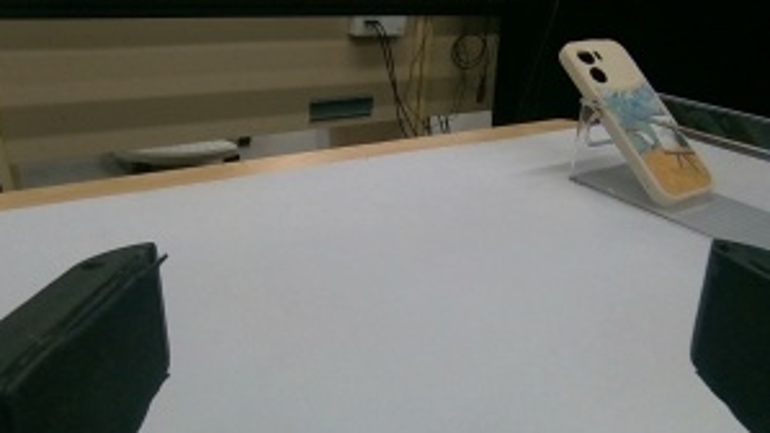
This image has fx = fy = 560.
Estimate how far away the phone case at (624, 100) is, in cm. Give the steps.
Physical size ~ 16.5 cm
Edges: (586, 43), (689, 197)
Size in the image = sqrt((689 - 586)**2 + (197 - 43)**2) = 185 px
Distance from the camera = focal length * physical size / size in the image = 560 * 16.5 / 185 = 49.9 cm
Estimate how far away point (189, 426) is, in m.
0.225
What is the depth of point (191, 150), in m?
2.149
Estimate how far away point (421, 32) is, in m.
1.714
